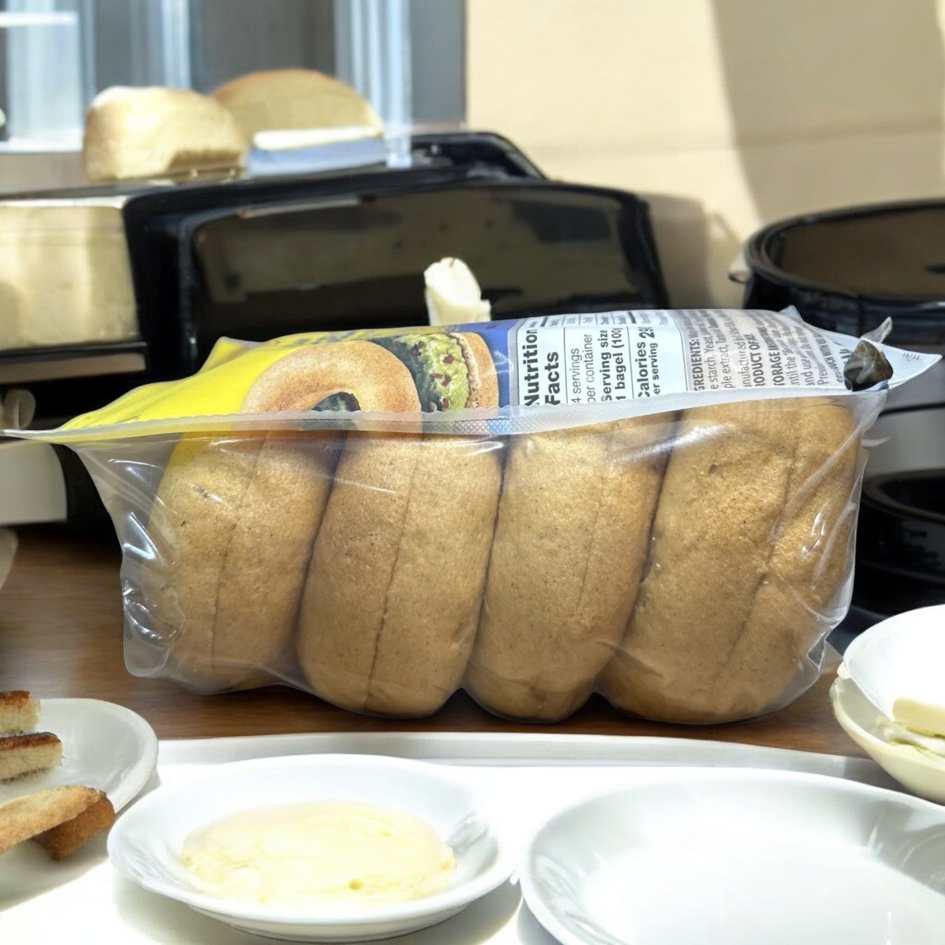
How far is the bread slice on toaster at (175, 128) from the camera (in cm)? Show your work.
Endpoints: (82, 150), (248, 142)
Actual size ≈ 12.2 cm
Apparent size = √((248 - 82)² + (150 - 142)²) = 166 px
Focal length ≈ 1190 px
Distance = focal length · actual size / apparent size = 1190 · 12.2 / 166 = 87.5 cm
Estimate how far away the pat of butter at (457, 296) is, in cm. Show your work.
Endpoints: (452, 257), (452, 325)
Actual size ≈ 3.7 cm
Apparent size = 325 - 257 = 68 px
Distance = focal length · actual size / apparent size = 1190 · 3.7 / 68 = 64.8 cm
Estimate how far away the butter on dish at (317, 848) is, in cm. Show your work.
Endpoints: (179, 854), (453, 854)
Actual size ≈ 9.0 cm
Apparent size = 453 - 179 = 274 px
Distance = focal length · actual size / apparent size = 1190 · 9.0 / 274 = 39.1 cm
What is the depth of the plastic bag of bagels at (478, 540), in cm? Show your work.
Endpoints: (22, 432), (865, 432)
Actual size ≈ 35.9 cm
Apparent size = 865 - 22 = 843 px
Distance = focal length · actual size / apparent size = 1190 · 35.9 / 843 = 50.7 cm
